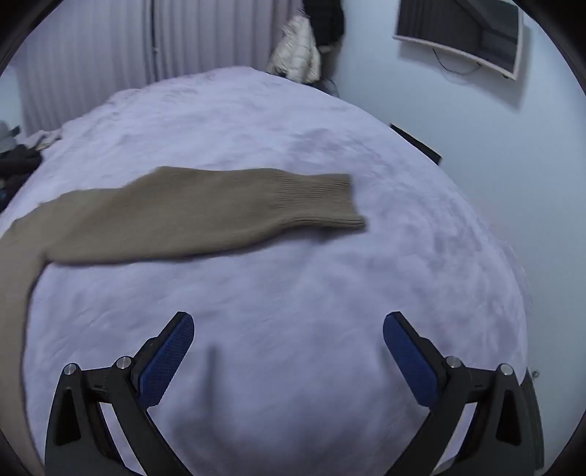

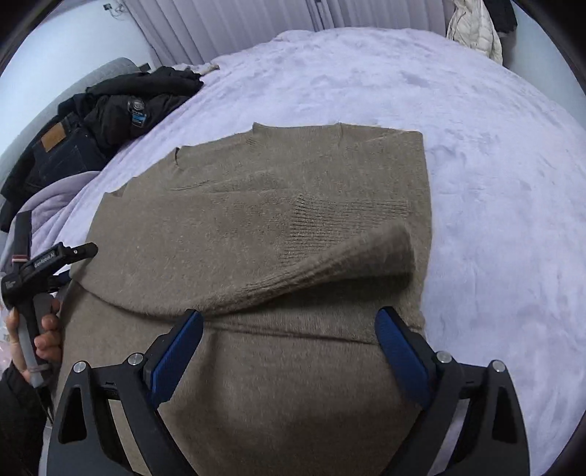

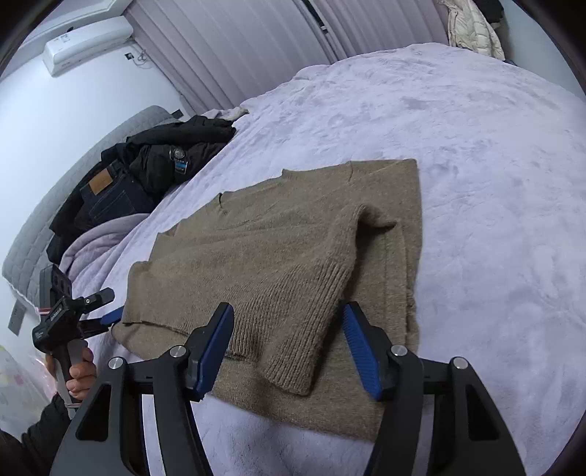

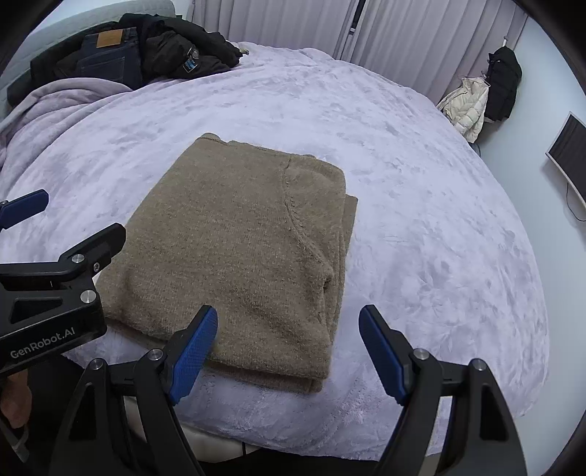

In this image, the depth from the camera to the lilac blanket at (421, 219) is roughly 0.30 meters.
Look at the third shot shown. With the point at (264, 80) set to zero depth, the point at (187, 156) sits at -0.83 meters.
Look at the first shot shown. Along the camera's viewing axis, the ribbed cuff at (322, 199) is 0.21 meters out.
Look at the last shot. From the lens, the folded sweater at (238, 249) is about 0.17 meters away.
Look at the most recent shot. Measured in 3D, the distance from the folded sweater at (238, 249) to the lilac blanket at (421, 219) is 0.27 meters.
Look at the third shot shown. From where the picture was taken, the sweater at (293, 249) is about 0.19 meters away.
